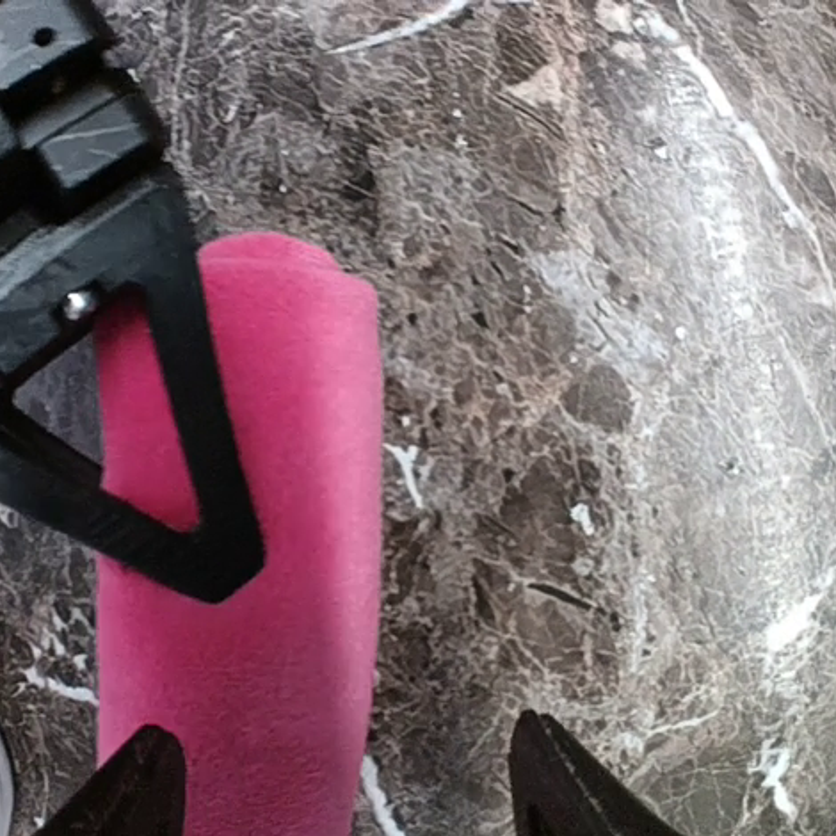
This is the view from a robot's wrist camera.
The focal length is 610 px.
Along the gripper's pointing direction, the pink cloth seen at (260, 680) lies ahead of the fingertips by 2.3 centimetres.
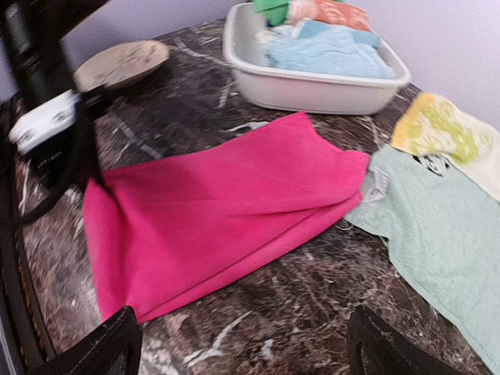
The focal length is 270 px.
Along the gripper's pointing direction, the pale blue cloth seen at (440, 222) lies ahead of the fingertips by 14.9 centimetres.
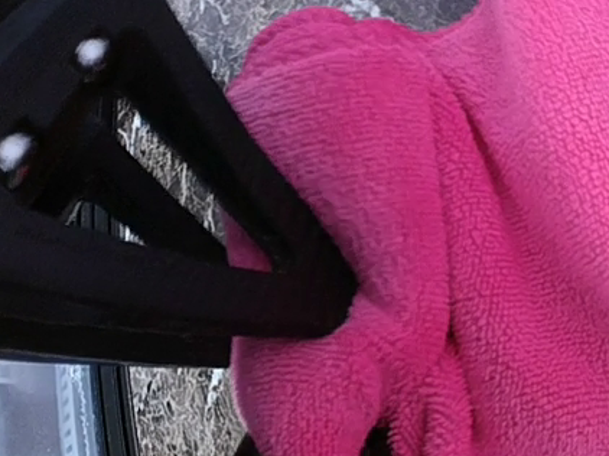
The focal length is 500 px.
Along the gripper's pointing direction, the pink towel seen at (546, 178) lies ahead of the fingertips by 0.9 centimetres.
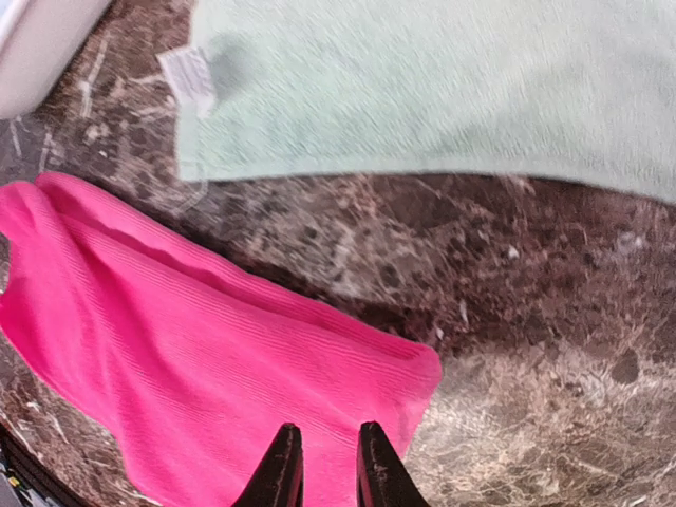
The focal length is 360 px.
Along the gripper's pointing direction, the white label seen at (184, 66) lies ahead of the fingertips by 9.4 centimetres.
